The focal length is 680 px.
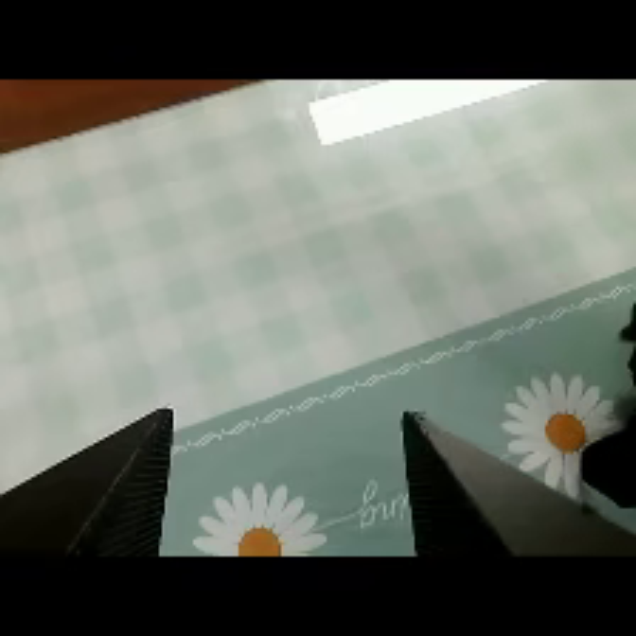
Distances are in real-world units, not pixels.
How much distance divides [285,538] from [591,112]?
0.598 metres

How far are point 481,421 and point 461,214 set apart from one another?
23.1cm

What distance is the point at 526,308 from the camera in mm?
705

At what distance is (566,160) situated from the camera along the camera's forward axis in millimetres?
773

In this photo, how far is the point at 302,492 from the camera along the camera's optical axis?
0.631 m

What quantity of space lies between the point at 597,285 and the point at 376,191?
0.254 metres

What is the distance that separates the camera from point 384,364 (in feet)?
2.235

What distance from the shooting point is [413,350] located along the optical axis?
68.6cm

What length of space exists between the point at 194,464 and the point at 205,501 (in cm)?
3.6

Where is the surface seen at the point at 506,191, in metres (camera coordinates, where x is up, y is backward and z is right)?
(0.152, -0.756, 0.234)

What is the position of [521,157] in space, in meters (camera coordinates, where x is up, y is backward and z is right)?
(0.195, -0.774, 0.255)

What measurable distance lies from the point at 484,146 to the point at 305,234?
23.6 cm

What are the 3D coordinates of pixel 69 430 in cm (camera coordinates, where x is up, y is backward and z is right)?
(-9.7, -64.8, -21.5)

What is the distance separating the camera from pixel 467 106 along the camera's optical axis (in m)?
0.798

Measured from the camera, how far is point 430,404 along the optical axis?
2.184 feet

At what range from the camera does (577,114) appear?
0.797 meters

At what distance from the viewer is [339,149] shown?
2.530 ft

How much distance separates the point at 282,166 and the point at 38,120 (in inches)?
10.90
